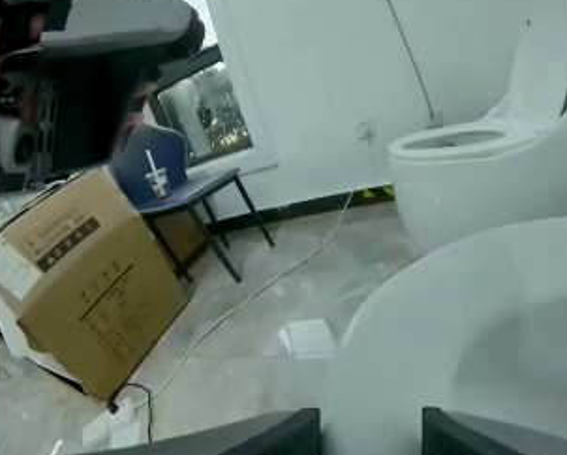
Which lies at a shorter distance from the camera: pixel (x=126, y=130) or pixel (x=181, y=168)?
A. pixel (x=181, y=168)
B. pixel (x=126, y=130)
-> B
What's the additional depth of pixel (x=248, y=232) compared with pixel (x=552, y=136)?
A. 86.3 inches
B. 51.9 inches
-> B
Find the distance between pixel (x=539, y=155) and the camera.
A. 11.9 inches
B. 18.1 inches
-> B
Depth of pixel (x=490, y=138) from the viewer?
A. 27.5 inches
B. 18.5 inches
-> A
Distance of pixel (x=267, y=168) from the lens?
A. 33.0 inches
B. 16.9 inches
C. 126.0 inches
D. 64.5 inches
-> D
